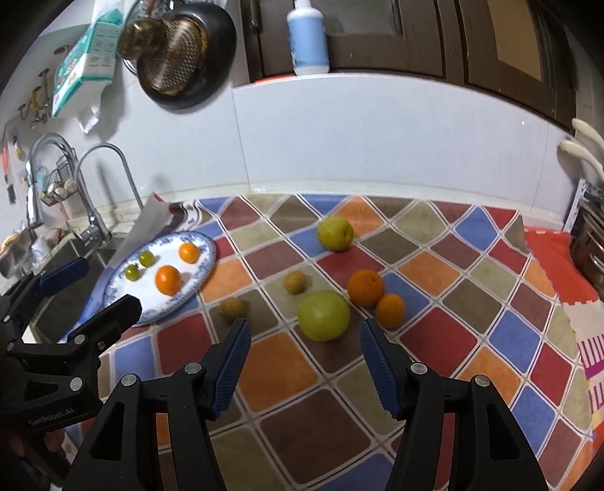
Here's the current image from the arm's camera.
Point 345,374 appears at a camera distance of 18.8 cm.
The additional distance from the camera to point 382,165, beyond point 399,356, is 26.3 cm.
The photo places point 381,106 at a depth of 28.2 cm.
